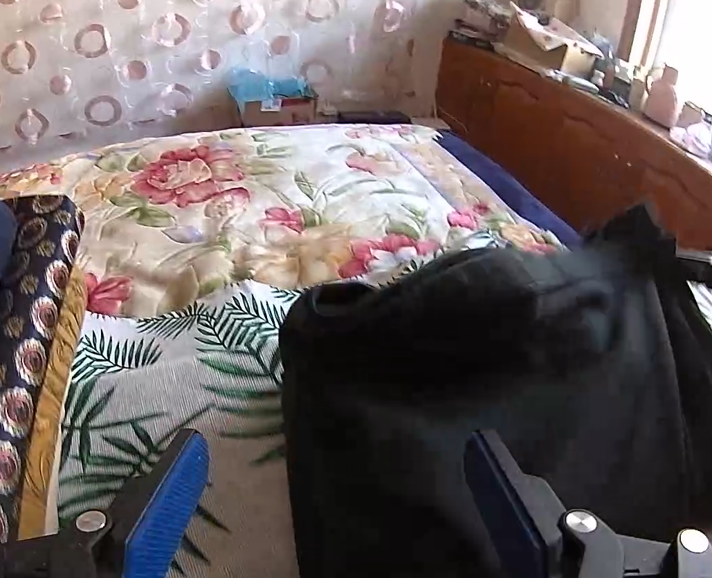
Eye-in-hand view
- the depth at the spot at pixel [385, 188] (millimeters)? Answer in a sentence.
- The spot at pixel [385, 188] is at a depth of 920 mm.
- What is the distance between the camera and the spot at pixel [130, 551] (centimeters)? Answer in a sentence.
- The spot at pixel [130, 551] lies at roughly 6.0 cm from the camera.
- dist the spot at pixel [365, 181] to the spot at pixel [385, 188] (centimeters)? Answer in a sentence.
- The actual distance between the spot at pixel [365, 181] and the spot at pixel [385, 188] is close to 4.9 cm.
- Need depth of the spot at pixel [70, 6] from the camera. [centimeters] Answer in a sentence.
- Relative to the camera, the spot at pixel [70, 6] sits at a depth of 105.9 cm.
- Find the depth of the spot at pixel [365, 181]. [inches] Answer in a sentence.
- Along the camera's viewing axis, the spot at pixel [365, 181] is 36.8 in out.
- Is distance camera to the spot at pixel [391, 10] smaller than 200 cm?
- yes
